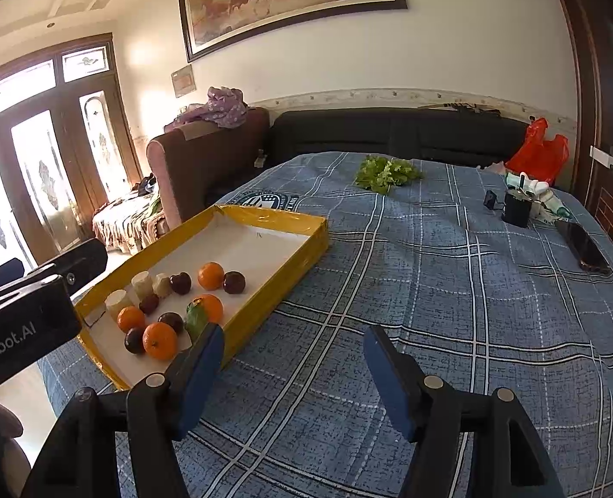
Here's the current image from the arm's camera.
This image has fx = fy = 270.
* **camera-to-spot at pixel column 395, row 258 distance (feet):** 1
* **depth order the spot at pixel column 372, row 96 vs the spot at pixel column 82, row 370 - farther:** spot at pixel column 372, row 96
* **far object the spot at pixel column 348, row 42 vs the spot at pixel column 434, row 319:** spot at pixel column 348, row 42
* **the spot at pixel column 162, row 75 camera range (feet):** 7
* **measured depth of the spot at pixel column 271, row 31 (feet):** 5
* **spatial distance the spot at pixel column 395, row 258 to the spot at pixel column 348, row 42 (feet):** 6
